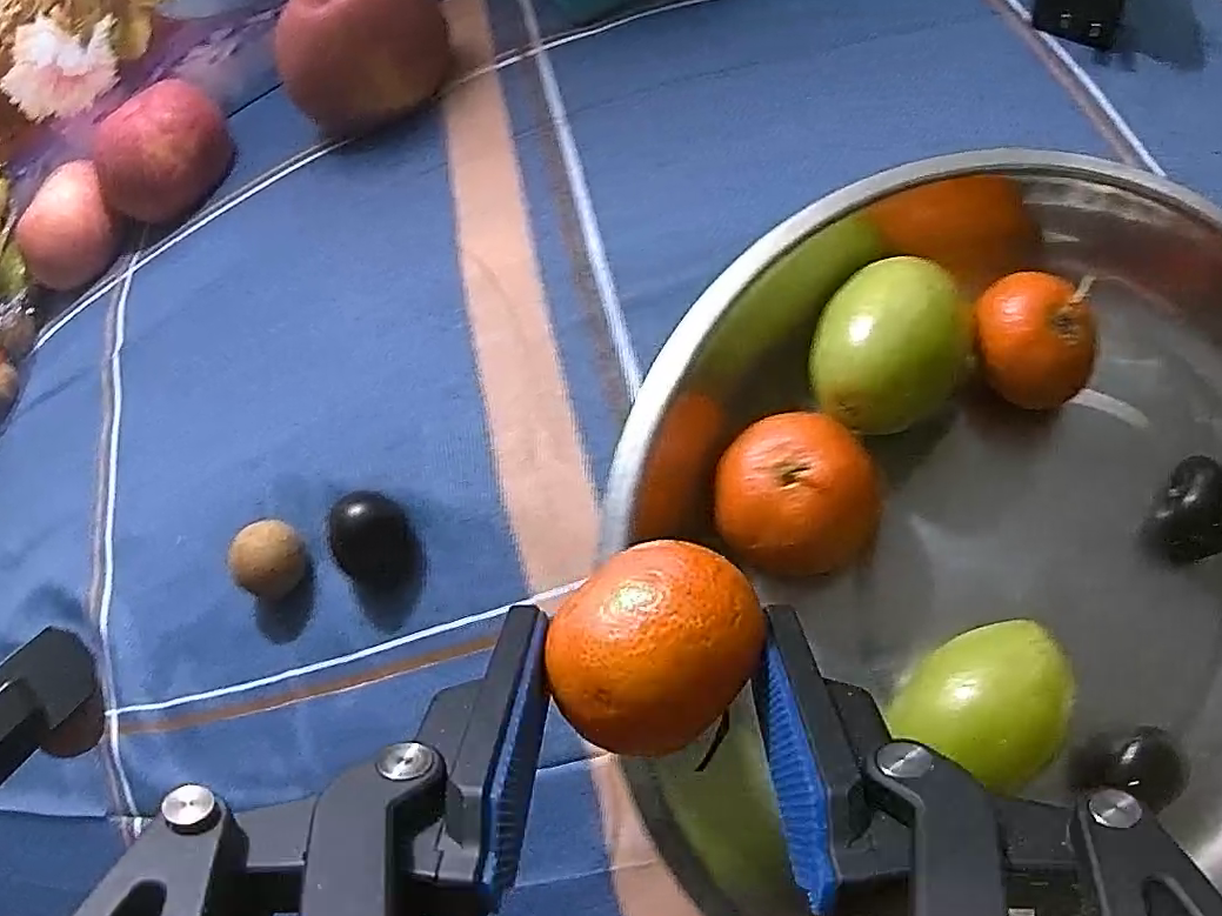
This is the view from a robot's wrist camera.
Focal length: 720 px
Depth estimate for the green fruit located at (x=989, y=697), please. Tell me briefly.
130 mm from the camera.

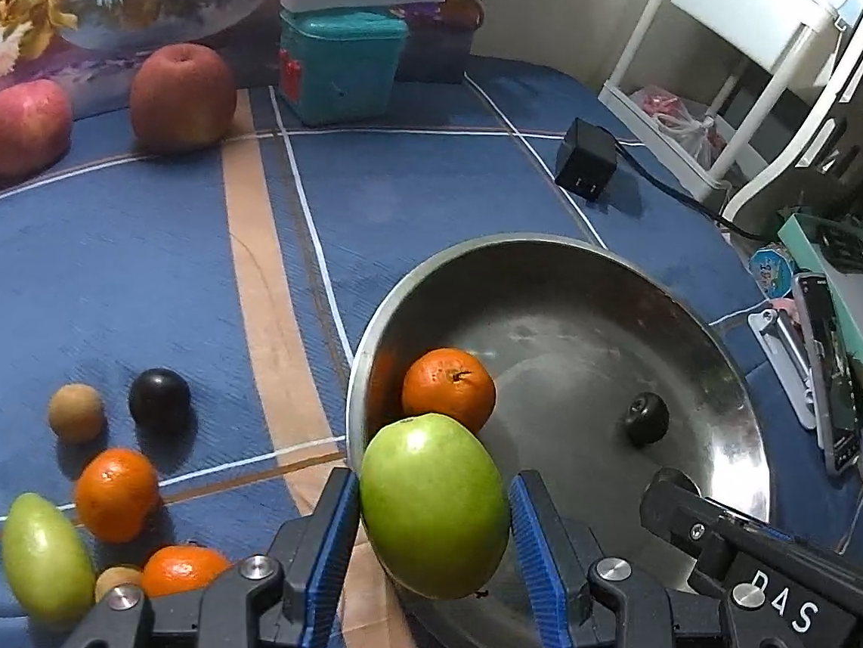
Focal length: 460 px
Depth estimate for the teal box located at (x=339, y=59), please. Tell me briefly.
262 mm from the camera.

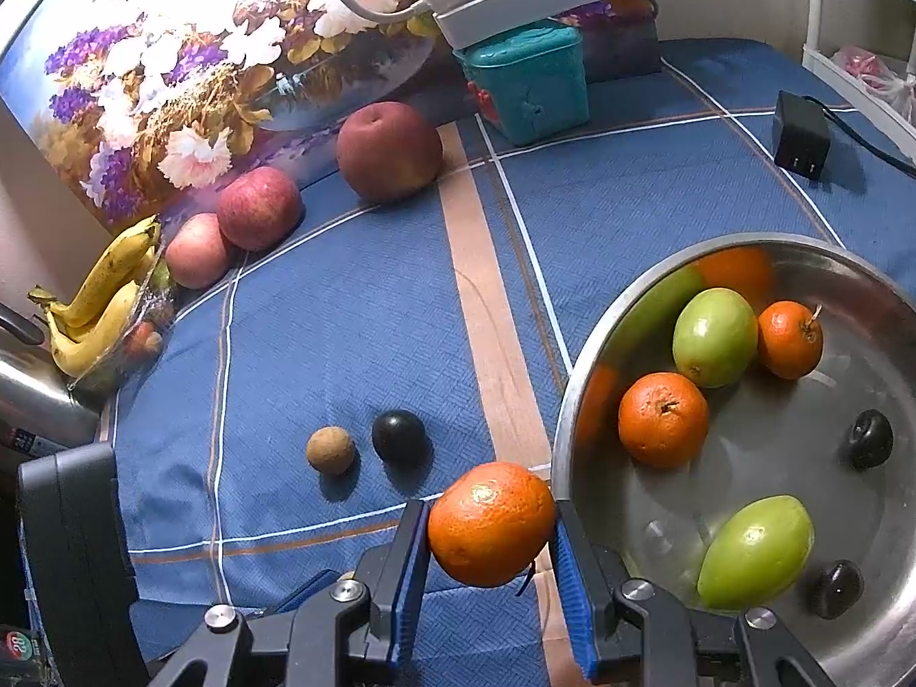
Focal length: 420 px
Depth estimate for the green fruit located at (x=755, y=556), please. Tell me briefly.
122 mm from the camera.

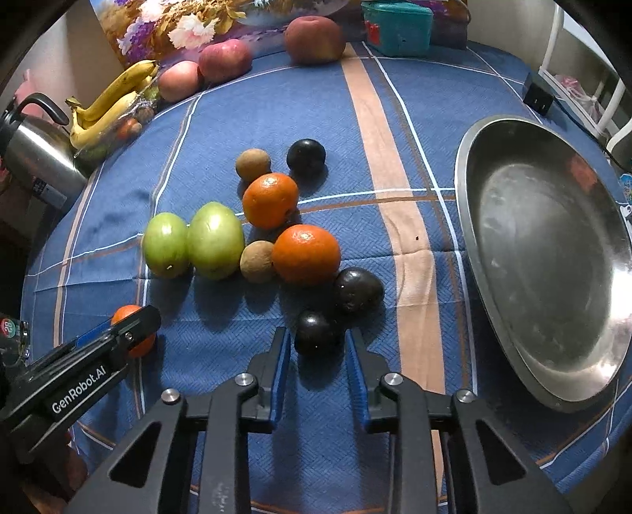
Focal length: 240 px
Depth estimate for the steel bowl located at (x=512, y=184), please. Tell me briefly.
139 mm from the camera.

